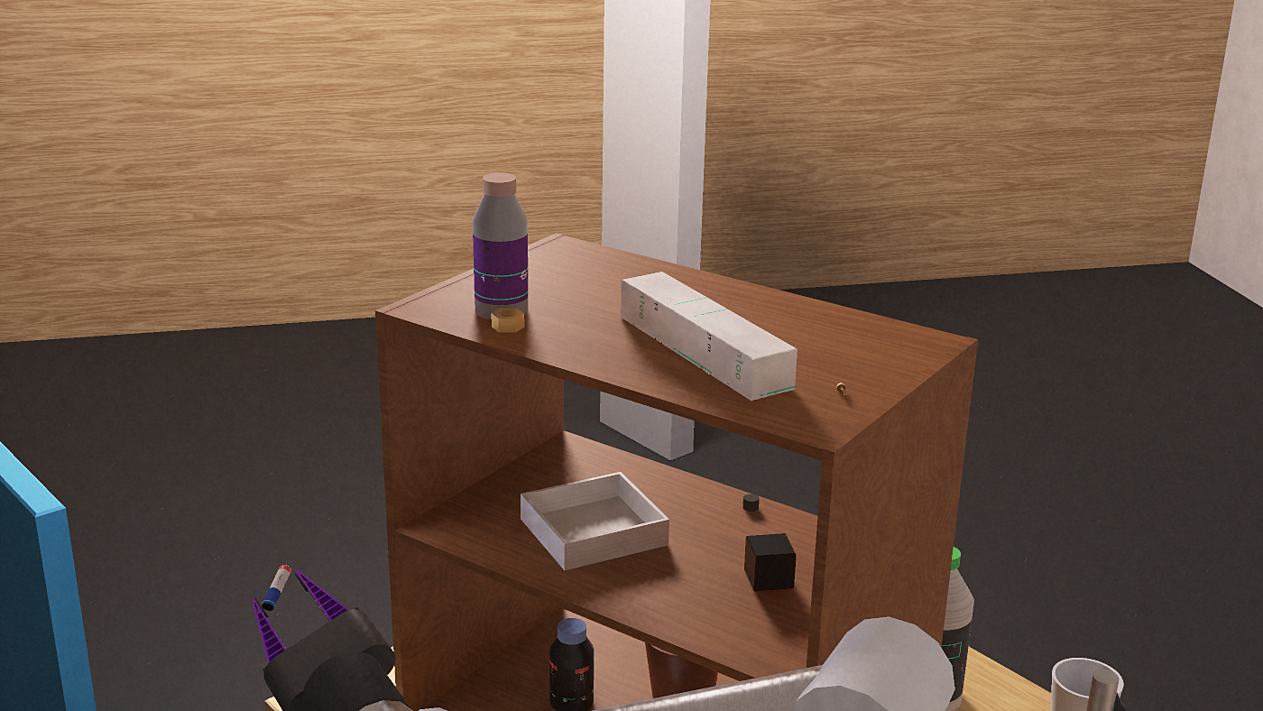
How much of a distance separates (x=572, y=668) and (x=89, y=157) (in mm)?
3457

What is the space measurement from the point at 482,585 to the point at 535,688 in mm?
126

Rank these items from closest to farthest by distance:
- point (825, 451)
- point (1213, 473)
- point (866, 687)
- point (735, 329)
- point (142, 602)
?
point (866, 687) < point (825, 451) < point (735, 329) < point (142, 602) < point (1213, 473)

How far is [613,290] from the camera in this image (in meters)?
1.456

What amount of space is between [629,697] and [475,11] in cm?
333.4

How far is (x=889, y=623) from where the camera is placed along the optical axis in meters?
1.059

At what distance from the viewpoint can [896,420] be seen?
4.070 ft

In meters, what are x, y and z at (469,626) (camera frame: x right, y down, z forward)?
(-0.174, 0.292, 1.631)

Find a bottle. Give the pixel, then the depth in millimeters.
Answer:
[500,248], 1353 millimeters

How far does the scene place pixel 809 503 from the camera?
383.9cm

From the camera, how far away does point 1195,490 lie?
12.930ft

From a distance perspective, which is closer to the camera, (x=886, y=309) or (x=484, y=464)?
(x=484, y=464)

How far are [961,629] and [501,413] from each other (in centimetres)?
53.0

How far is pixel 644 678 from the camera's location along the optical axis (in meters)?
1.653

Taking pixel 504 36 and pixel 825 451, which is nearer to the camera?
pixel 825 451

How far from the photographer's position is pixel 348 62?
180.31 inches

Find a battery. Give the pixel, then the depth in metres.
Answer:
(276, 587), 1.299 metres

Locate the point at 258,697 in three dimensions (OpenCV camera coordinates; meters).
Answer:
(-0.754, 0.692, 3.064)

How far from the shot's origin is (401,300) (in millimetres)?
1419
